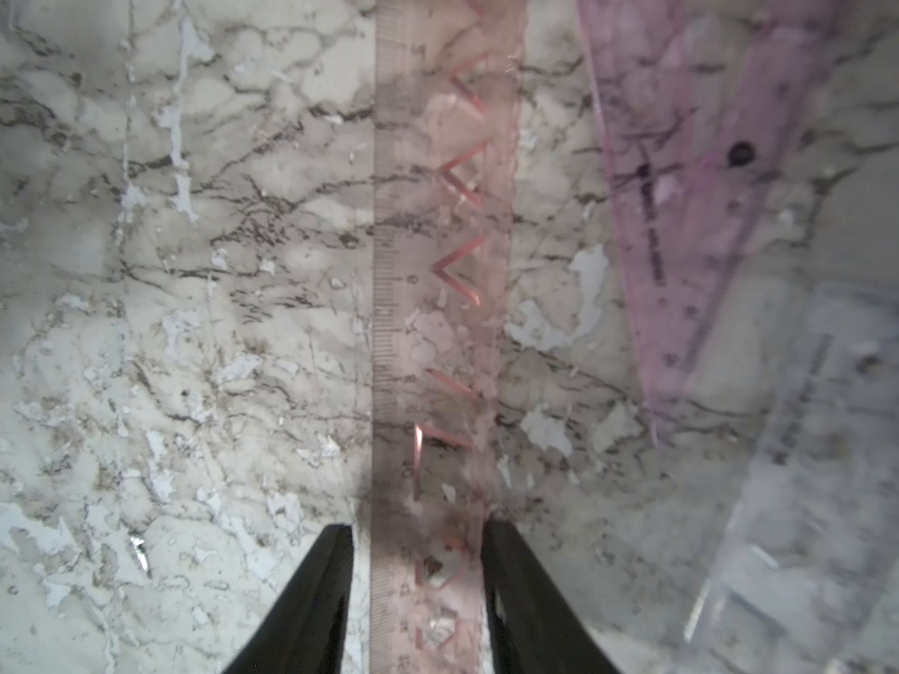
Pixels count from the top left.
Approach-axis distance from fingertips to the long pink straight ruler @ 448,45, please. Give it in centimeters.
3.5 cm.

